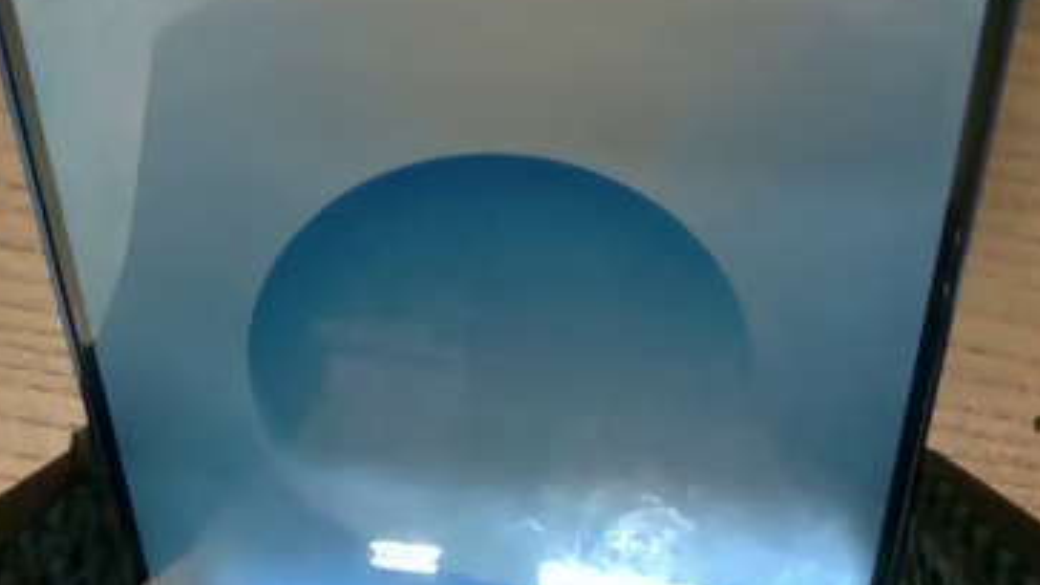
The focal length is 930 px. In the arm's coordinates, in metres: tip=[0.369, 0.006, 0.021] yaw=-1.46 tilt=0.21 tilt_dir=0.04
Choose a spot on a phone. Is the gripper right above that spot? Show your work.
Phone: pixel (499, 50)
Where the gripper would land: (502, 505)
Error right in the picture ≈ -0.001 m
Error up in the picture ≈ 0.047 m
Picture right, in the arm's axes = (cos(yaw), sin(yaw)) = (cos(-1.46), sin(-1.46)) = (0.111, -0.994)
Picture up, in the arm's axes = (-sin(yaw), cos(yaw)) = (0.994, 0.111)
Move = error right × picture right + error up × picture up = -0.001 × (0.111, -0.994) + 0.047 × (0.994, 0.111) = (0.047, 0.006) m
Goal = tip + move = (0.369, 0.006) + (0.047, 0.006) = (0.416, 0.012) m
Distance to move = √(0.047² + 0.006²) = 0.047 m
Lined up (within 0.02 m)? 0.047 ≥ 0.02, so no
